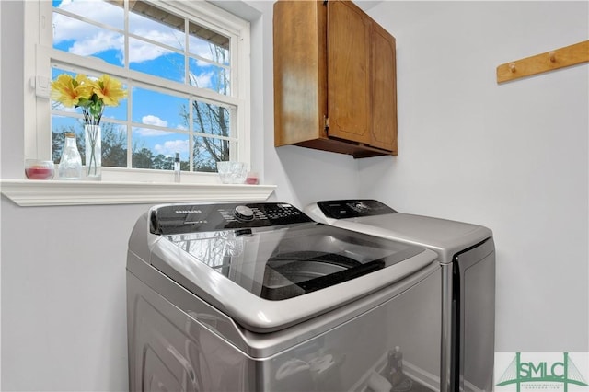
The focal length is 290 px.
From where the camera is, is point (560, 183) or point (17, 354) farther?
point (560, 183)

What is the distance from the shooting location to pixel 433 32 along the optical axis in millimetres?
1846

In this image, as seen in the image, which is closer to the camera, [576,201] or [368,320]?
[368,320]

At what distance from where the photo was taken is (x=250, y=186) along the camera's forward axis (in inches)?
60.2

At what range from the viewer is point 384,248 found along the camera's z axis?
1.02 metres

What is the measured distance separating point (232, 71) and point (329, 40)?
2.06ft

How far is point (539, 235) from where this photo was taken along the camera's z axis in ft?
4.78

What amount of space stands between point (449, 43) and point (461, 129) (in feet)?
1.78

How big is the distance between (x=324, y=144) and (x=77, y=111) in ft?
3.99

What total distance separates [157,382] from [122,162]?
36.8 inches

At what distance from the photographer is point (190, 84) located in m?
1.58

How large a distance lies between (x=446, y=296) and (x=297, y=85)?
1228 millimetres

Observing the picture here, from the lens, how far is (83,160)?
1183 mm

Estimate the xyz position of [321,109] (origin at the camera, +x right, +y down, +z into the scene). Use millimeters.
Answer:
(140, -449, 1486)

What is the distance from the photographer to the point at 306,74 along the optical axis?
1515 mm

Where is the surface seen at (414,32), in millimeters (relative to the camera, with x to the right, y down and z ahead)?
(810, -1101, 1942)

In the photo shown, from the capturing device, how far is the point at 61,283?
100 cm

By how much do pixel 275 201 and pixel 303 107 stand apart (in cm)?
55

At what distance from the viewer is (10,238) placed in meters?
0.91

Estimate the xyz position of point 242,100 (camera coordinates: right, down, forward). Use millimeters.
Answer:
(-316, -578, 1749)

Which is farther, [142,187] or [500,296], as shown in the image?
[500,296]

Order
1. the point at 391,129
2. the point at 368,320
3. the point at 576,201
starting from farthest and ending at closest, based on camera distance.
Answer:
the point at 391,129 → the point at 576,201 → the point at 368,320

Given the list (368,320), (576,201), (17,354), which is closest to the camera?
(368,320)
